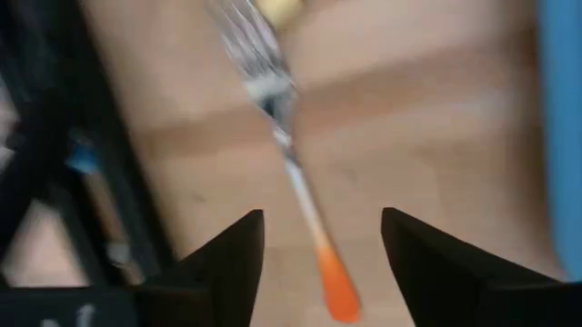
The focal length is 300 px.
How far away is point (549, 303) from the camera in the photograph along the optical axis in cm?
4.4

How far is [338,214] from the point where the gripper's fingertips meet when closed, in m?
0.079

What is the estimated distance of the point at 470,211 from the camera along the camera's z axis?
0.536ft

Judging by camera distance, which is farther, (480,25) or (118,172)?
(118,172)

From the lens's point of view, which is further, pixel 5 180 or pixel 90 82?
pixel 90 82

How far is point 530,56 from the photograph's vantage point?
0.138 meters

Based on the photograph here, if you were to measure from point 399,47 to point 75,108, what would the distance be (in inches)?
7.97

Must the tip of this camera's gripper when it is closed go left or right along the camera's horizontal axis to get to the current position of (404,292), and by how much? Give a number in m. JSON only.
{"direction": "right", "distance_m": 0.024}

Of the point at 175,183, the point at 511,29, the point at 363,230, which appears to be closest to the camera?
the point at 511,29

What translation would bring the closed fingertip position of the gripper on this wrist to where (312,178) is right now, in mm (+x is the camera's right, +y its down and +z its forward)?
(2, -12, 75)

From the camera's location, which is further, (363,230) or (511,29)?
(363,230)

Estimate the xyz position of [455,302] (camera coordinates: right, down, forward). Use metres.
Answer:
(0.036, 0.031, 0.065)

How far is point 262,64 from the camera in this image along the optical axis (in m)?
0.174

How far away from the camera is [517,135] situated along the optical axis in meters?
0.148

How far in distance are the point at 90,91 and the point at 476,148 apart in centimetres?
23.2

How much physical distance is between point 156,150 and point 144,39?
0.244 feet

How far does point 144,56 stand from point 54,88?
6.2cm

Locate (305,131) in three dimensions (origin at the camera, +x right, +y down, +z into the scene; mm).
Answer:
(7, -21, 177)

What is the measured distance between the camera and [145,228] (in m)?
0.214

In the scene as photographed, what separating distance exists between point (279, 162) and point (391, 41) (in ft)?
0.306

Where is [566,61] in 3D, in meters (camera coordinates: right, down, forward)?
(0.123, -0.047, 0.131)

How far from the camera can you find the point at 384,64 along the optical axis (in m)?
0.156

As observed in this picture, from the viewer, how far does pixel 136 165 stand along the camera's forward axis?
0.699 feet

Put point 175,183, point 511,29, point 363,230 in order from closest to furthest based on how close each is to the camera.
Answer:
point 511,29, point 363,230, point 175,183

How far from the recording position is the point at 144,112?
0.675ft

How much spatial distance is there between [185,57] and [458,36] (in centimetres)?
15.7

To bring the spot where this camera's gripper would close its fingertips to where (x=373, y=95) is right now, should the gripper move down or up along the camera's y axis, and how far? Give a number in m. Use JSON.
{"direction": "up", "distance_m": 0.058}
